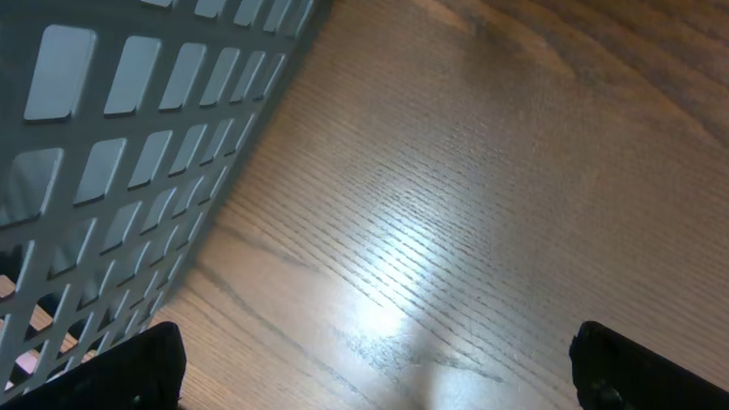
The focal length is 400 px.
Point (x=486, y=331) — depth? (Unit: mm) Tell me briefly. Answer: Estimated at 256mm.
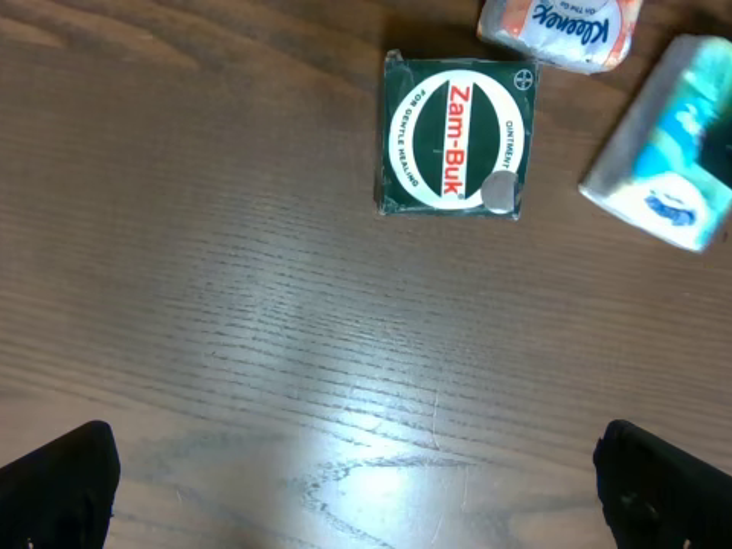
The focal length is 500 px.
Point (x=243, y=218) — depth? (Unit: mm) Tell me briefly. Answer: Estimated at 236mm.
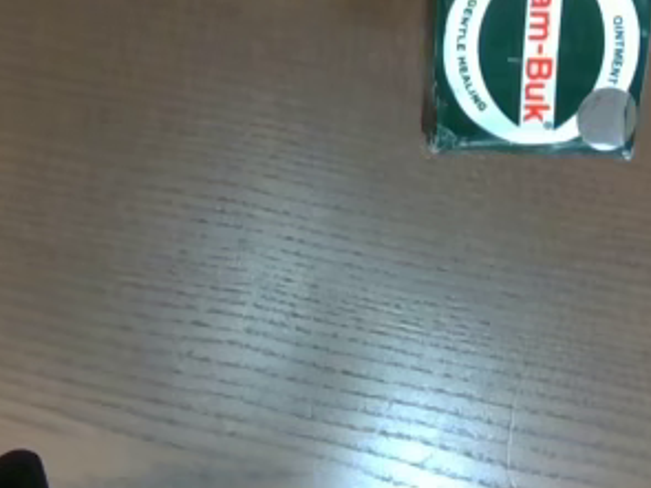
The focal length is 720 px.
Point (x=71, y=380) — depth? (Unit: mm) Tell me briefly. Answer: Estimated at 273mm.
